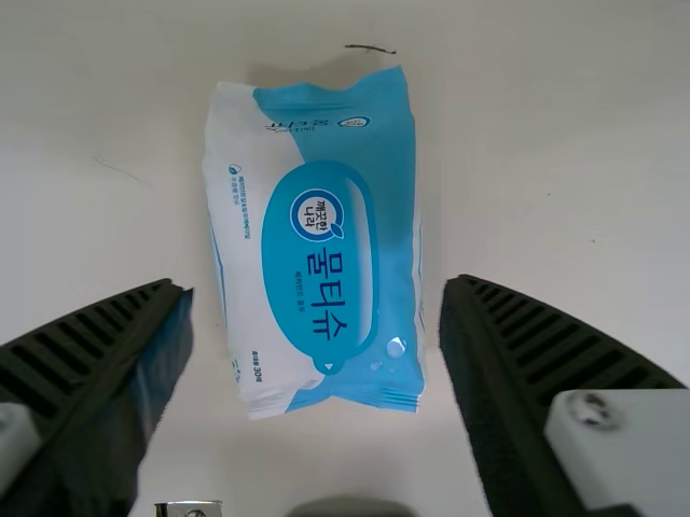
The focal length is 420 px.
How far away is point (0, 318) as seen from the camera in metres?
0.212

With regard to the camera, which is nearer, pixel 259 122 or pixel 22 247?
pixel 259 122

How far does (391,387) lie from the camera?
0.182m

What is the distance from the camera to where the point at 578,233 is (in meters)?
0.212

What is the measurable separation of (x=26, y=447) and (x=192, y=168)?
154 mm

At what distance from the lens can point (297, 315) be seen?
16.3cm

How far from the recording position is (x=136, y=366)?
0.085 meters

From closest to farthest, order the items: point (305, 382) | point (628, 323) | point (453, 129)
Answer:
point (305, 382) < point (453, 129) < point (628, 323)

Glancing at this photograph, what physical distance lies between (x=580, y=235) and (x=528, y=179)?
41 mm

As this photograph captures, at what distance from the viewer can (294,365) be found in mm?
171

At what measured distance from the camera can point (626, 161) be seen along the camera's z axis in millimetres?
204

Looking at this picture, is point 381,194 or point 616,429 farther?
point 381,194

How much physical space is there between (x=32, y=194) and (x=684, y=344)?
346mm

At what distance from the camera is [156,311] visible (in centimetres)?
10.1

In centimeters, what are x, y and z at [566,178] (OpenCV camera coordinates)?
(10.9, -3.6, 20.5)

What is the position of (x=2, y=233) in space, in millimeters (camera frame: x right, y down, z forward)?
(-166, -9, 202)

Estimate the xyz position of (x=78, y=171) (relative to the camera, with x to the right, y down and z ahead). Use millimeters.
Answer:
(-126, -38, 196)

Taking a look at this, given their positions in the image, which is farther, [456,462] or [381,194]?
[456,462]

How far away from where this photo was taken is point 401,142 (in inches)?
6.08

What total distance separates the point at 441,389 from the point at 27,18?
26.4cm

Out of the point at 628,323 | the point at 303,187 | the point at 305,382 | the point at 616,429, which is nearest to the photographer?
the point at 616,429

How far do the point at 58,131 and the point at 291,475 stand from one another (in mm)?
215

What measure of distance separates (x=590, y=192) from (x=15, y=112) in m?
0.274
